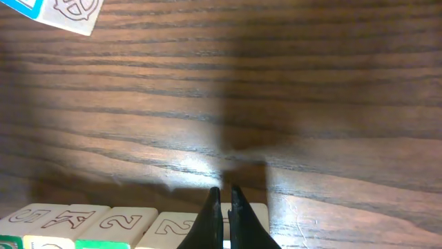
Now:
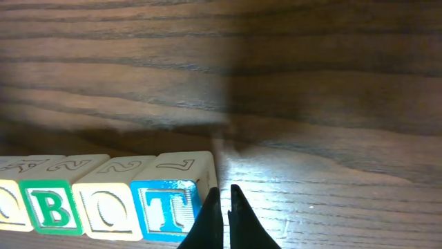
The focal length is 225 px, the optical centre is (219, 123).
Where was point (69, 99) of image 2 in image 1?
[138, 150]
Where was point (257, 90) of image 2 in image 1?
[336, 153]
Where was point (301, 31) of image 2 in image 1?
[384, 101]
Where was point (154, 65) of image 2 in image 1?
[234, 123]
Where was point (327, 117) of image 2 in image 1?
[405, 181]
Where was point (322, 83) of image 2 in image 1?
[402, 149]
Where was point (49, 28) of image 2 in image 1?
[128, 83]
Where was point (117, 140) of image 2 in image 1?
[185, 193]
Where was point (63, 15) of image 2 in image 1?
[144, 72]
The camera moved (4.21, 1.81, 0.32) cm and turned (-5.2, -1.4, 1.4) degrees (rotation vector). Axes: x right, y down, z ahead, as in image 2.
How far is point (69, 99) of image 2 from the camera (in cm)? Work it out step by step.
Same point in image 1: (138, 150)
Lens distortion: small
Corrected for the turn = (138, 150) rotated by (5.2, 1.4, -1.4) degrees = (145, 131)
Parallax in x = 145 − 69 = 76 px
Pixels from centre = 145 − 219 = -74 px
Depth = (focal length × move right − pixels from centre × move ahead) ÷ parallax = (225 × 4.21 − (-74) × 0.32) ÷ 76 = (947.25 − (-23.68)) ÷ 76 = 970.93 ÷ 76 = 12.8 cm
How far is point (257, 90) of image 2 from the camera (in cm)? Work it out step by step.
Same point in image 1: (336, 153)
Lens distortion: small
Corrected for the turn = (336, 153) rotated by (5.2, 1.4, -1.4) degrees = (343, 130)
Parallax in x = 343 − 257 = 86 px
Pixels from centre = 343 − 219 = 124 px
Depth = (focal length × move right − pixels from centre × move ahead) ÷ parallax = (225 × 4.21 − 124 × 0.32) ÷ 86 = (947.25 − 39.68) ÷ 86 = 907.57 ÷ 86 = 10.6 cm
